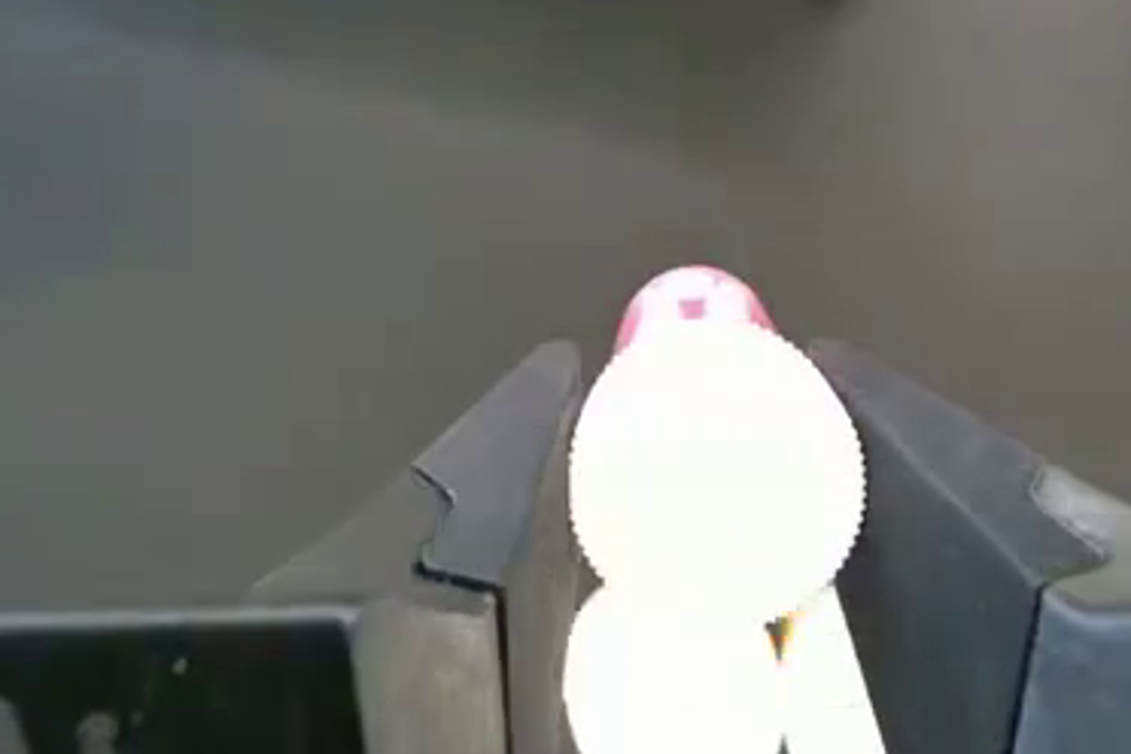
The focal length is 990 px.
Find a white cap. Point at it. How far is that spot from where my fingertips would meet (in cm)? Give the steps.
Where the fingertips would meet: at (725, 404), depth: about 10.9 cm
White cap: at (712, 451), depth: about 8.9 cm
Forward = object depth - fingertip depth = 8.9 - 10.9 = -2.0 cm
Right of the fingertips: about -0.3 cm
Down from the fingertips: about 0.1 cm
Distance = sqrt(forward^2 + right^2 + down^2) = sqrt((-2.0)^2 + (-0.3)^2 + 0.1^2) = 2.0 cm
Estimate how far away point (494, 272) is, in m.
0.312
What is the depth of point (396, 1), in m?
0.322
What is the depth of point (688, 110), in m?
0.321
